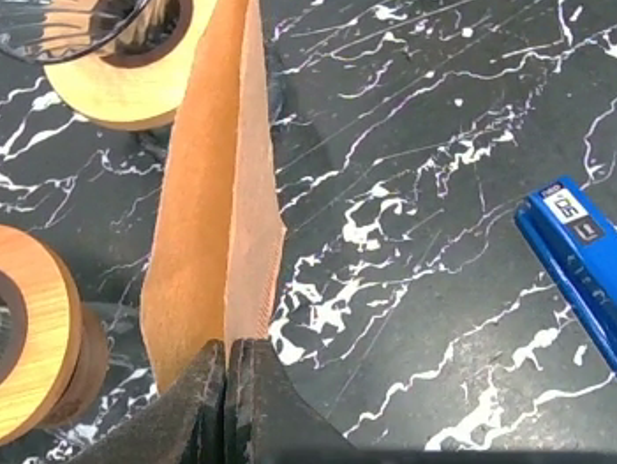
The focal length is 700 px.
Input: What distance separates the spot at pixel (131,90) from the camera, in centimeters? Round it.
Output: 36 centimeters
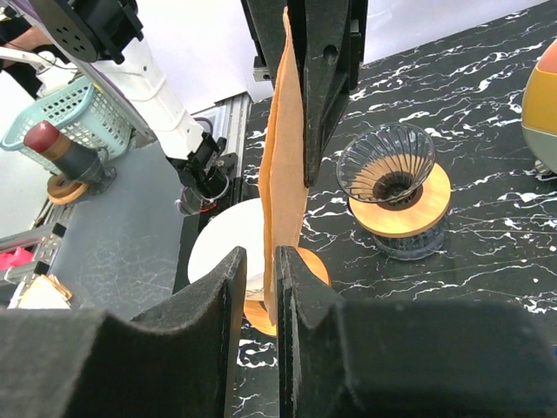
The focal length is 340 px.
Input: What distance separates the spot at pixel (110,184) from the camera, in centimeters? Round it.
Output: 89 centimeters
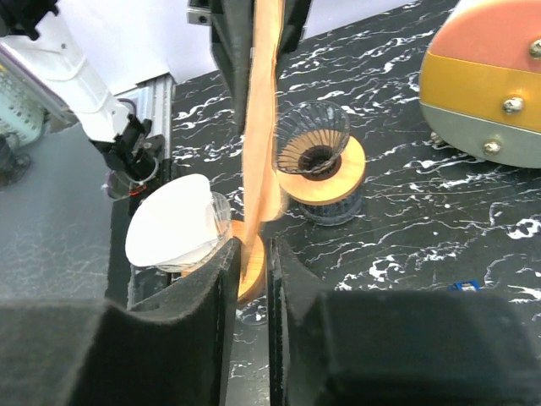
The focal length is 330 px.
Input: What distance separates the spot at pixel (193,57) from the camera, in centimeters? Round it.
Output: 82 centimeters
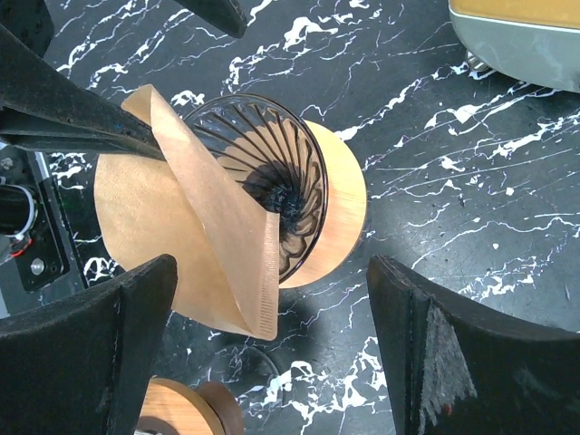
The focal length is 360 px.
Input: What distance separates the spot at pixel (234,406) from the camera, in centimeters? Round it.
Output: 27 centimeters
